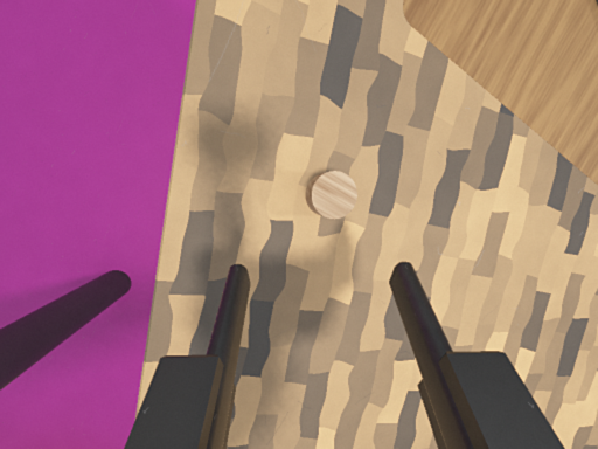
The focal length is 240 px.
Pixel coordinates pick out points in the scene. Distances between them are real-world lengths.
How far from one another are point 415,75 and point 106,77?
88.9cm

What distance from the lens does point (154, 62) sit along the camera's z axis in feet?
2.376

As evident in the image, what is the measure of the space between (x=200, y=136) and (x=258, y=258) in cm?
10.2

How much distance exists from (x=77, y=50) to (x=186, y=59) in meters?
0.291

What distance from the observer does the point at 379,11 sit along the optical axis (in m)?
0.186

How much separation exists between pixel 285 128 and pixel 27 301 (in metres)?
1.046

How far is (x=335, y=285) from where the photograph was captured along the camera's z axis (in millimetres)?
209

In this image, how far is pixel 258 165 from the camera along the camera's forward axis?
0.185 metres

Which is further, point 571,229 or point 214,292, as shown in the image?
point 571,229

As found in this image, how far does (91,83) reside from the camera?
0.703m

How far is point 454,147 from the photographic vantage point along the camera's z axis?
212 mm

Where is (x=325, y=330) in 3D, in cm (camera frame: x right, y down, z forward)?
(2.3, 9.3, 21.2)

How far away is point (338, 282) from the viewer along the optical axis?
209 mm

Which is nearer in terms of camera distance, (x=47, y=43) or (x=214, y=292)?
(x=214, y=292)

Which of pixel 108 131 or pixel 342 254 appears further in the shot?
pixel 108 131

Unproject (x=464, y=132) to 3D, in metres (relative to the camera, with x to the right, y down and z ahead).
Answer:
(0.146, -0.081, 0.212)

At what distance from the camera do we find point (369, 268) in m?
0.212

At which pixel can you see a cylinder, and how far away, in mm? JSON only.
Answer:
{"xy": [332, 194], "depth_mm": 175}
